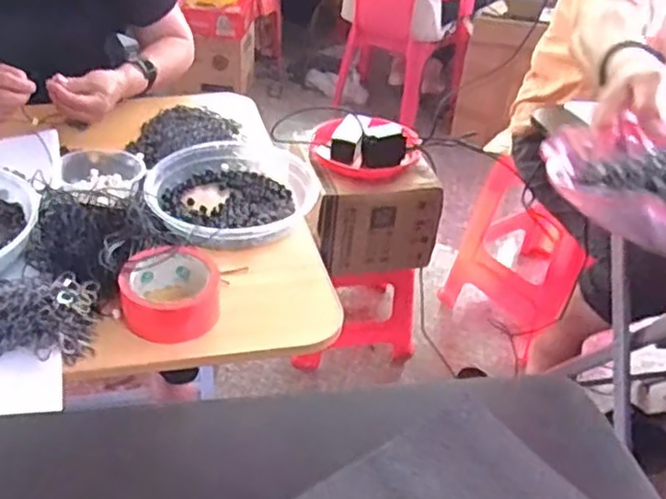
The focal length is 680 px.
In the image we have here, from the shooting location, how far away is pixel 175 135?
37.35 inches

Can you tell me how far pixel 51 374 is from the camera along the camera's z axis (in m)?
0.596

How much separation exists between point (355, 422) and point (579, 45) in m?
0.657

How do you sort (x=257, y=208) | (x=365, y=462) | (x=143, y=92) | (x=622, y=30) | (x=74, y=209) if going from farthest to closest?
(x=143, y=92), (x=622, y=30), (x=257, y=208), (x=74, y=209), (x=365, y=462)

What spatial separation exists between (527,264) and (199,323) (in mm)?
1670

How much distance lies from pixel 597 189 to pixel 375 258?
33.36 inches

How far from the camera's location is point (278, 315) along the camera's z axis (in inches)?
27.62

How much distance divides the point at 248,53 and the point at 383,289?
4.425 feet

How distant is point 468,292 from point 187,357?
1.362 metres

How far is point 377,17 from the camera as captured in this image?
2524mm

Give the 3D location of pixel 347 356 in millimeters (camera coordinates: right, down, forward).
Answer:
(32, 260, 1683)

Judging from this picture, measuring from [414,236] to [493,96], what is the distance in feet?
3.939

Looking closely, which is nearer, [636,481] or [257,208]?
[636,481]

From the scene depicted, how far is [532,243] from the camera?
209.2 cm

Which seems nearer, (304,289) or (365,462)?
(365,462)

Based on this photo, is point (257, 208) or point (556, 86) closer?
point (257, 208)

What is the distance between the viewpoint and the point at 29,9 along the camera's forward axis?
1071 millimetres

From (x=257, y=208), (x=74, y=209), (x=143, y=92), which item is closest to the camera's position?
(x=74, y=209)

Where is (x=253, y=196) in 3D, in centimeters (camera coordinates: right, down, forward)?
(-10.1, -6.7, 85.7)

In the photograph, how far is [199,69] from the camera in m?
2.588

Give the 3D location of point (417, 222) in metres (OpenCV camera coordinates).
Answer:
(0.169, -0.055, 1.438)

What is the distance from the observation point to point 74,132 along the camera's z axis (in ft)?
3.276

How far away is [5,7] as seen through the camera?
1.046m
